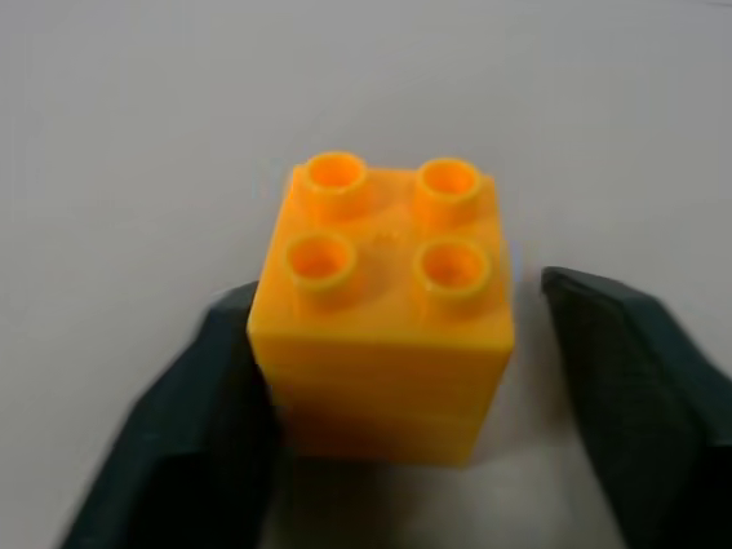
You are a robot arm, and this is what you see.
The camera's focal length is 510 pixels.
<question>Calculate the distance from the point at (558, 448) to the point at (327, 324). Use millimeters.</question>
<answer>50</answer>
<question>How much further from the camera does the point at (558, 448) appear to be than the yellow-orange cube at (384, 306) (millimeters)?</question>
<answer>22</answer>
<question>So how far away from us is the point at (389, 182) in this picture (millimeters)?</question>
<answer>79</answer>
<question>What's the depth to the point at (273, 260) (millimeters)?</question>
<answer>69</answer>
<question>The point at (430, 311) — depth (millimeters)?</question>
<answer>62</answer>
<question>Give me the range from the camera to the point at (340, 282). Use millimeters.</question>
<answer>61</answer>
